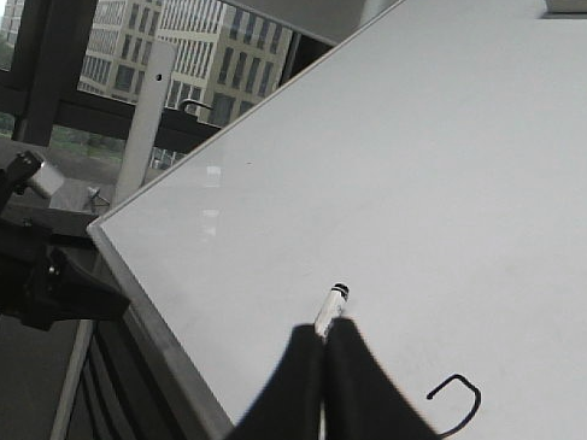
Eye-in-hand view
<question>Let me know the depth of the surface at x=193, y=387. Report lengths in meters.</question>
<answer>Roughly 0.503 meters.</answer>
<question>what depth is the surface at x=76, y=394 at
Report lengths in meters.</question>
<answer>Roughly 0.962 meters.</answer>
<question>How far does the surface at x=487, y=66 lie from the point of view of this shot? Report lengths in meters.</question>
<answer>Roughly 0.688 meters.</answer>
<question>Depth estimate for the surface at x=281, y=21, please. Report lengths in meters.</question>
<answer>Roughly 1.749 meters.</answer>
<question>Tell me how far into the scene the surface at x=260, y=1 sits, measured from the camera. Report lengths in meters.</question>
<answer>Roughly 1.703 meters.</answer>
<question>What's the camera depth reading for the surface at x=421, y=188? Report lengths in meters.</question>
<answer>Roughly 0.567 meters.</answer>
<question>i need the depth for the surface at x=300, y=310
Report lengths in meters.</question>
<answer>Roughly 0.516 meters.</answer>
